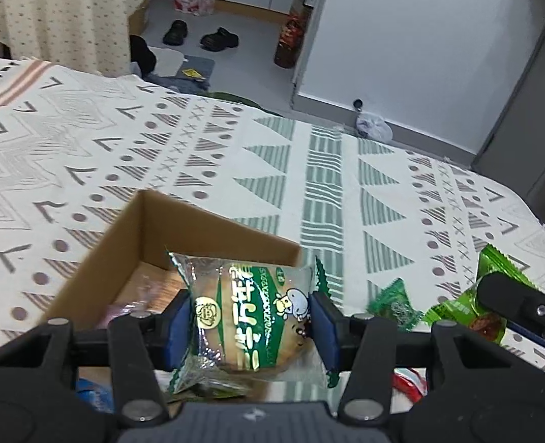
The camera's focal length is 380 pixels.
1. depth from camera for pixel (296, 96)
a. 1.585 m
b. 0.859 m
a. 1.585 m
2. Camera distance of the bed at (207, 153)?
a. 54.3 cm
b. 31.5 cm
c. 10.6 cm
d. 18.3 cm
a. 54.3 cm
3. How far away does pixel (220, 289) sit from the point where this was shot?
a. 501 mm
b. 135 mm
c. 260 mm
b. 135 mm
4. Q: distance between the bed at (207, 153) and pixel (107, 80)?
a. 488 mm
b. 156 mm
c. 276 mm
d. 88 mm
c. 276 mm
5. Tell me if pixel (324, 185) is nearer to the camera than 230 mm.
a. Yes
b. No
b. No
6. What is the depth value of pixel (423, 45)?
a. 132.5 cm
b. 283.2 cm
a. 132.5 cm
